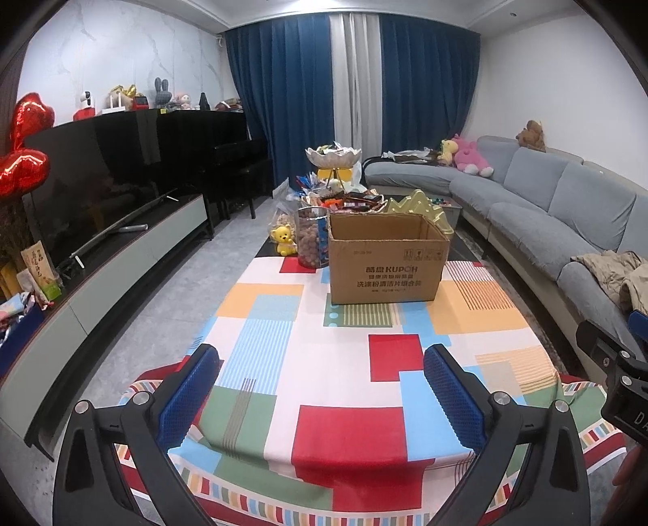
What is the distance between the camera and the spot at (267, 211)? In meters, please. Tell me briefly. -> Around 2.42m.
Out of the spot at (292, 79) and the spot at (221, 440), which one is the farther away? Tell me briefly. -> The spot at (292, 79) is further away.
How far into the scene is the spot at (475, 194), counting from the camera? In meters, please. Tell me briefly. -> Somewhere near 1.43m.
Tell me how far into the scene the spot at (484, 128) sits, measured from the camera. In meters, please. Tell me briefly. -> That's 2.20m.
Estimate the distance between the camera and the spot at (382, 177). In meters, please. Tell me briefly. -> Estimated at 1.97m.
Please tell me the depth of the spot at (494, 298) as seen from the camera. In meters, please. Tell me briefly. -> Its depth is about 0.50m.
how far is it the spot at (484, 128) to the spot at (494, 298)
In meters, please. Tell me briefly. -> Straight line: 2.98m.
